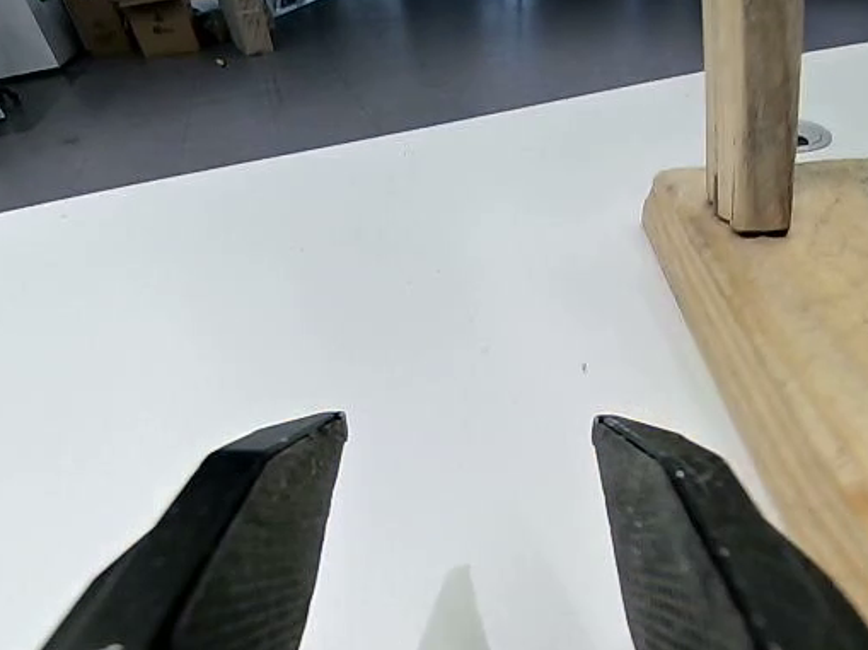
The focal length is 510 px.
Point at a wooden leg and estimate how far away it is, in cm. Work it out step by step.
Pixel: (751, 2)
Edges: (706, 100), (797, 100)
Apparent size = 797 - 706 = 91 px
Physical size ≈ 3.1 cm
Distance from the camera = focal length · physical size / apparent size = 510 · 3.1 / 91 = 17.4 cm
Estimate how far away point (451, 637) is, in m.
0.122
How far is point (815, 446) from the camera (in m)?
0.125
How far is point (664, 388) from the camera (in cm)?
17.3
